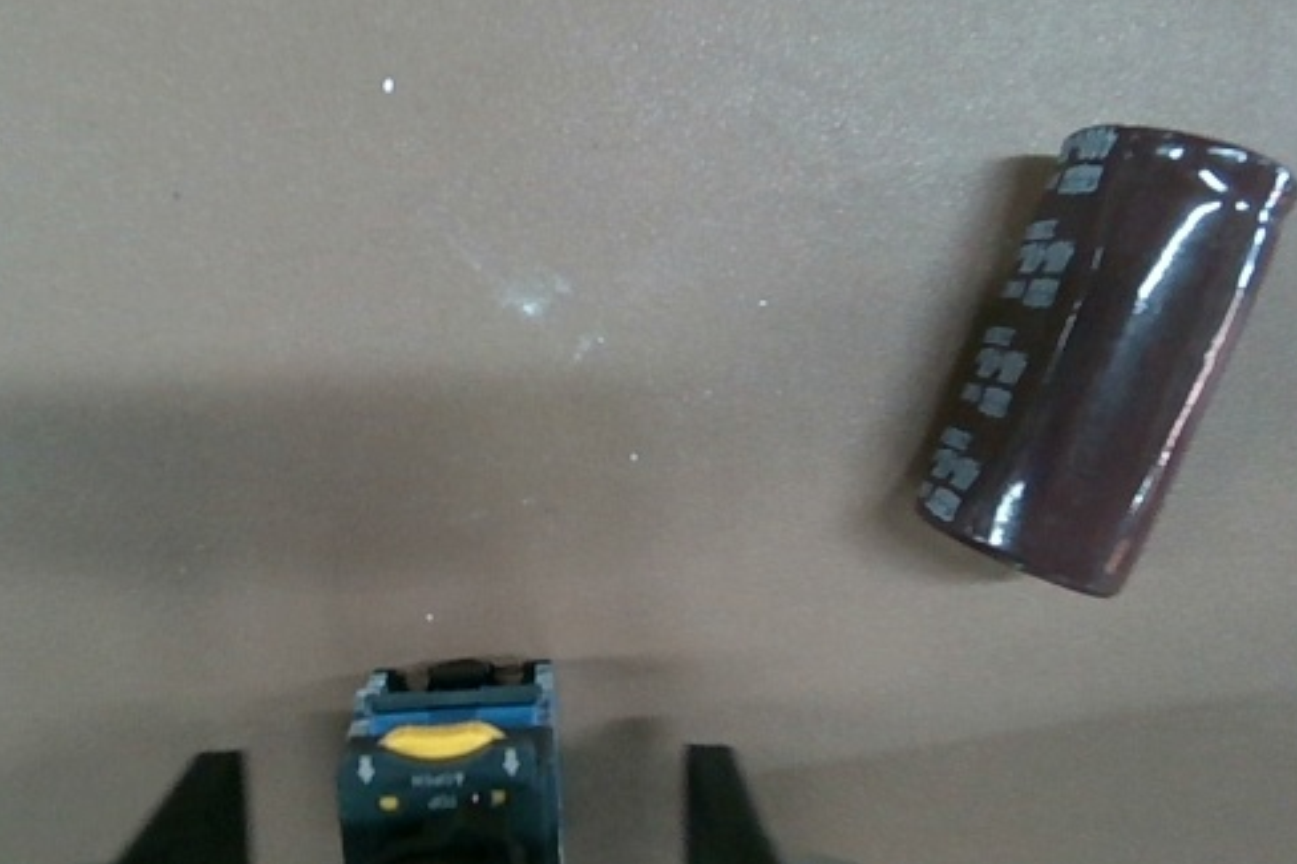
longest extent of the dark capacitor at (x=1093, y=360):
6cm
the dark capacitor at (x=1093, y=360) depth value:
14cm
